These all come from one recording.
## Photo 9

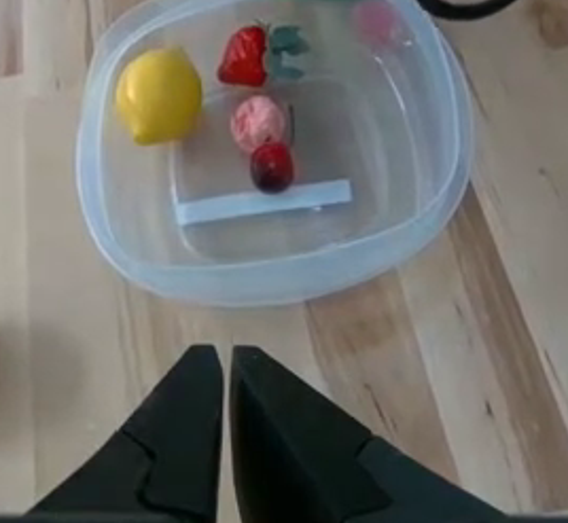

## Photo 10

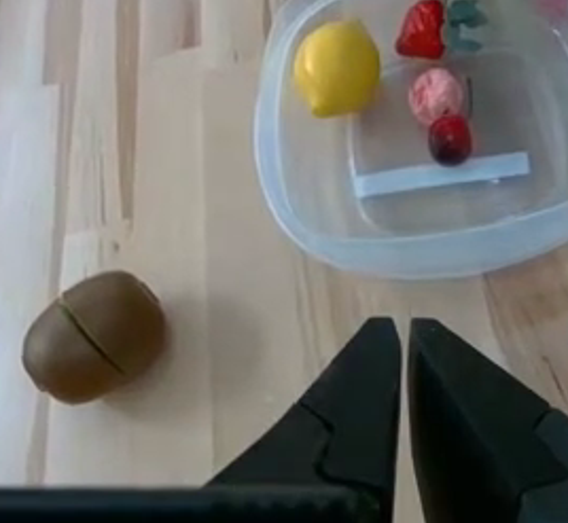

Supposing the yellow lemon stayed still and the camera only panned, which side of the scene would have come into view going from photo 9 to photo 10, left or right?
left
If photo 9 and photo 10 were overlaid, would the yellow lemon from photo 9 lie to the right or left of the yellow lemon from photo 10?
left
